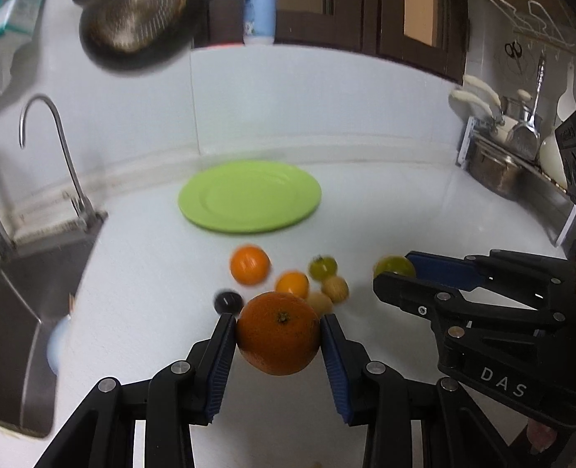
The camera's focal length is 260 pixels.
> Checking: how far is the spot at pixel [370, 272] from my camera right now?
Roughly 281 millimetres from the viewpoint.
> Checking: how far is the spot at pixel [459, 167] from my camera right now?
Roughly 637 millimetres from the viewpoint.
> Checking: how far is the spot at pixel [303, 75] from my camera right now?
Roughly 419 millimetres from the viewpoint.
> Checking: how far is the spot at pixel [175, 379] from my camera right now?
Roughly 62 millimetres from the viewpoint.
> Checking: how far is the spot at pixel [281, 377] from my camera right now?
Roughly 181 millimetres from the viewpoint.
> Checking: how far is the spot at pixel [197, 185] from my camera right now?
Roughly 403 millimetres from the viewpoint.
